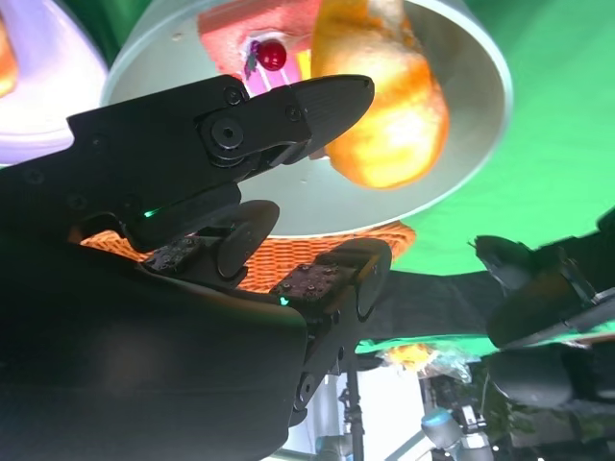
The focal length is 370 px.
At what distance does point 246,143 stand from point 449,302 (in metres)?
1.001

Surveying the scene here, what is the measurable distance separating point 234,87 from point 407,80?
3.53 inches

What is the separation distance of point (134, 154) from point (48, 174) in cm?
1.4

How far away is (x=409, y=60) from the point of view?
14.6 centimetres

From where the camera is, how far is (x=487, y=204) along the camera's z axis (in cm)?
47.7

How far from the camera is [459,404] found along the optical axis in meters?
1.109

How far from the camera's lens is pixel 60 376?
0.160 ft

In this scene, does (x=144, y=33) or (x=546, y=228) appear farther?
(x=546, y=228)

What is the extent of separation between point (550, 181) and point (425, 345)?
0.670 meters

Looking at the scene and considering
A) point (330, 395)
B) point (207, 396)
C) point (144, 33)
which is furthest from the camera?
point (330, 395)

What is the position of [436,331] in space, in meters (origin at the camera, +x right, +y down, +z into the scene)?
(0.319, 0.263, 0.955)

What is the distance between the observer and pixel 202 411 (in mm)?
61

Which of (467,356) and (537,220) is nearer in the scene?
(537,220)

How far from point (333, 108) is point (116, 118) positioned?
53mm

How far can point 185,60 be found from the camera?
0.220 meters

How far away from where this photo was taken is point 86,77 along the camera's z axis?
238 mm

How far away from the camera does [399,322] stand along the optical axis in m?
0.951

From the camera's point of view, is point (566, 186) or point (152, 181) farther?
point (566, 186)

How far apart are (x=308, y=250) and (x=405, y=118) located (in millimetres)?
328

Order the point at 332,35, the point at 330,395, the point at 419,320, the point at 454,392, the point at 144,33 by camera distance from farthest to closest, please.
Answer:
1. the point at 330,395
2. the point at 454,392
3. the point at 419,320
4. the point at 332,35
5. the point at 144,33

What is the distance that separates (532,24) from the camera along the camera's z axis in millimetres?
245

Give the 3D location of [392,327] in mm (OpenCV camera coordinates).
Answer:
(204, 247, 946)

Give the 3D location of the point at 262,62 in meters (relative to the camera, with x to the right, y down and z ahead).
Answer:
(-0.023, -0.078, 0.175)
